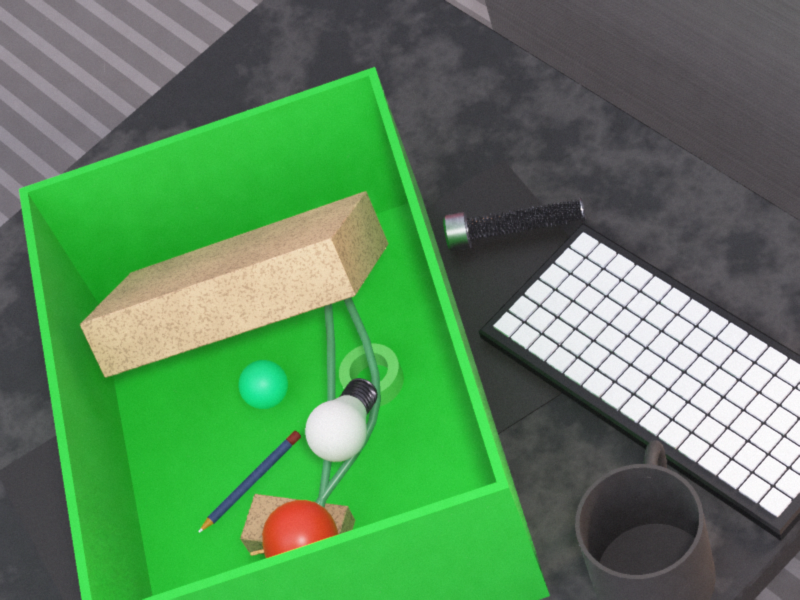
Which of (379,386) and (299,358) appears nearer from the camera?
(379,386)

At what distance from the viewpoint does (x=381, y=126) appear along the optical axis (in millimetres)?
1563

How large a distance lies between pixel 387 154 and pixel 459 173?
0.297 feet

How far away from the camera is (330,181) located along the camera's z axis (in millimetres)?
1602

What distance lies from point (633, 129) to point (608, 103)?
1.50 inches

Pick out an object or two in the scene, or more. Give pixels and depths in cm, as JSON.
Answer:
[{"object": "box", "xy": [237, 285], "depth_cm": 142.4}, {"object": "pen", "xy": [251, 479], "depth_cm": 151.9}]

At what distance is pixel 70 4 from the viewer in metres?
2.763

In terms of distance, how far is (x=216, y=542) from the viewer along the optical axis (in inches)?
59.18

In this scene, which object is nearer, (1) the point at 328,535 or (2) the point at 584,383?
(1) the point at 328,535

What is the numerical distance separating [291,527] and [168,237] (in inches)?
12.91

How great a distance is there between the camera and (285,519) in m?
1.398

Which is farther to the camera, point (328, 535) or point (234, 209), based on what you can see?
point (234, 209)

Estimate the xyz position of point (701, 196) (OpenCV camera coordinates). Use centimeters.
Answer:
(24.9, -8.5, 158.6)

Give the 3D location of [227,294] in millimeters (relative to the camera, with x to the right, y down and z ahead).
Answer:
(-128, -4, 1429)

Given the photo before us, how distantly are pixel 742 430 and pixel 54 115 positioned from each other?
4.785 ft

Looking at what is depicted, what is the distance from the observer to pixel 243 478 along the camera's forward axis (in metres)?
1.530

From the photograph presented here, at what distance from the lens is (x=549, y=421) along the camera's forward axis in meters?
1.499

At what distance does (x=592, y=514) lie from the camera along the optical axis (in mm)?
1373
